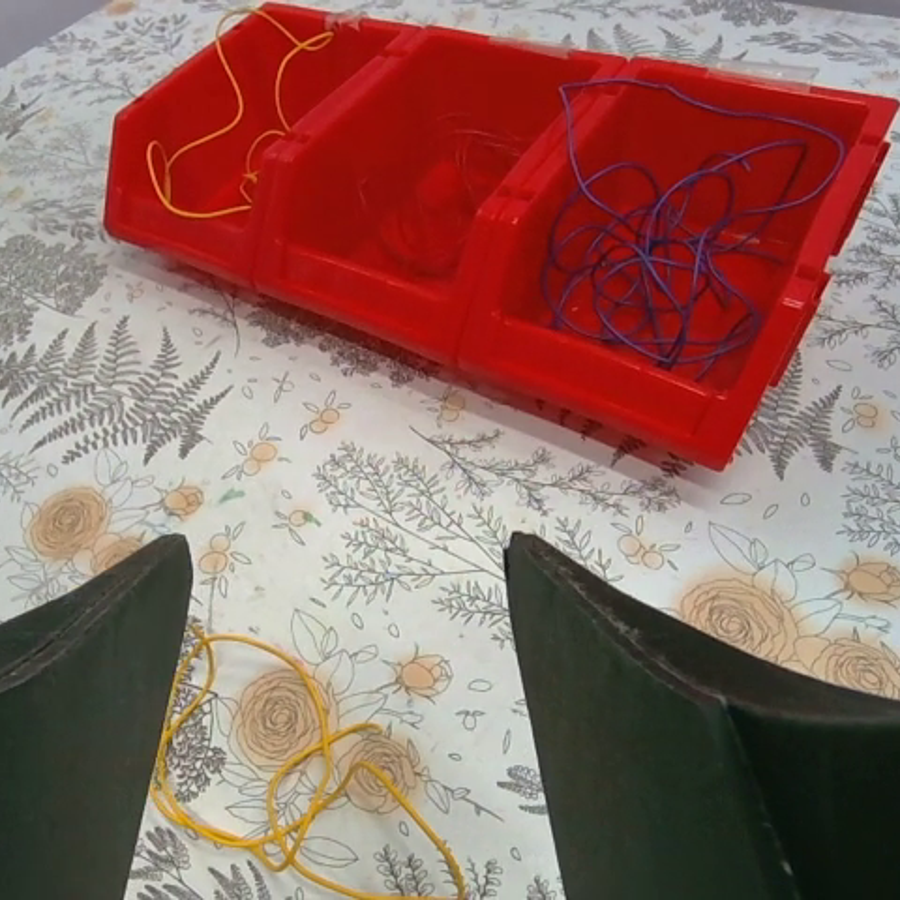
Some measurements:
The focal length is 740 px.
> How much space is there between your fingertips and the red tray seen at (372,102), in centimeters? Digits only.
31.3
